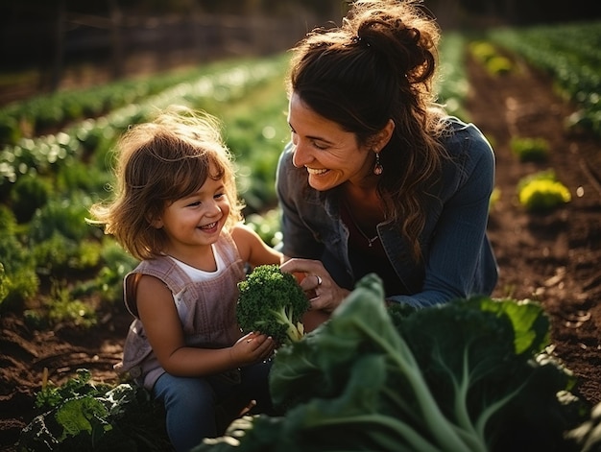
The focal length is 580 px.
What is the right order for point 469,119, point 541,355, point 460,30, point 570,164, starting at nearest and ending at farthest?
point 541,355, point 570,164, point 469,119, point 460,30

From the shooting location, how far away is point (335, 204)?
128 inches

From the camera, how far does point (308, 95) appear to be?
2.60 metres

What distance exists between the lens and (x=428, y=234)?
3.10 m

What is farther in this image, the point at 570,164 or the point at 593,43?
the point at 593,43

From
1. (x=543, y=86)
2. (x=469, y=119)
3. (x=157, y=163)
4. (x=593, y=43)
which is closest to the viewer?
(x=157, y=163)

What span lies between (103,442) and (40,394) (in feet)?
2.09

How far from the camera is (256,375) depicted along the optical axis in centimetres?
299

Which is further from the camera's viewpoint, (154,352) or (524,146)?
(524,146)

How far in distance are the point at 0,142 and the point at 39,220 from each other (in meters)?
4.64

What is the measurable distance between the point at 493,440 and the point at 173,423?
1.36m

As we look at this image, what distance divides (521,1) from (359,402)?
65.5m

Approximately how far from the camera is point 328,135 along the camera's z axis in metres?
2.66

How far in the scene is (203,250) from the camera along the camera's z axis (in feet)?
9.53

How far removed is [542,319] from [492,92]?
14.2 m

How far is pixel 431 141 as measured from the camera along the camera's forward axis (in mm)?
2805

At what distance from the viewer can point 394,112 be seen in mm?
2711

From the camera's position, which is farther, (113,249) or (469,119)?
(469,119)

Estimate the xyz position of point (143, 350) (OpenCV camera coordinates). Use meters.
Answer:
(-0.78, 0.62, 2.88)

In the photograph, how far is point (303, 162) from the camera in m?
2.74

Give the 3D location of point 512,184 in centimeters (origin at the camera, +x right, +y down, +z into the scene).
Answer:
(261, -51, 714)

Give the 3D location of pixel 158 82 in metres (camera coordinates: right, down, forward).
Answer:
(-5.02, -5.11, 20.55)

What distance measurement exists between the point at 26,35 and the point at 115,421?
3443 cm
